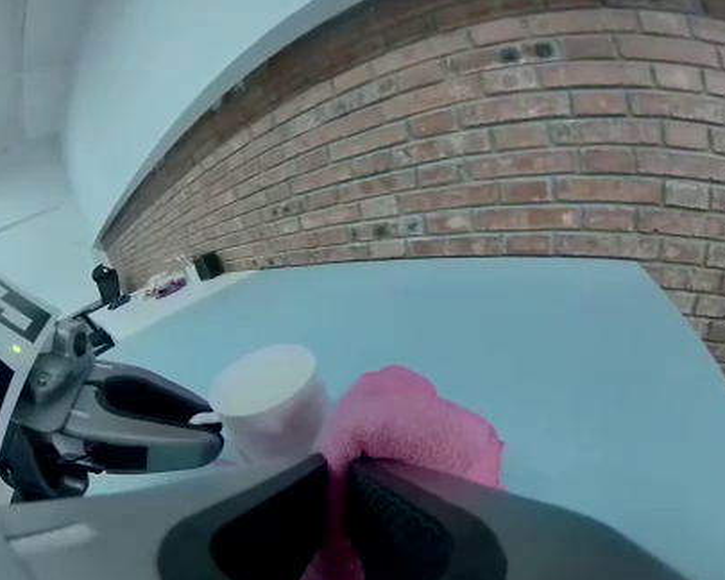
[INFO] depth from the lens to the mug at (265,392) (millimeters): 156
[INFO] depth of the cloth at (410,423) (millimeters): 96
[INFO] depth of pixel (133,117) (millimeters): 942
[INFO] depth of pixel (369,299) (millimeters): 519
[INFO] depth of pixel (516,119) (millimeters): 479
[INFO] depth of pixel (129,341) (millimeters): 607
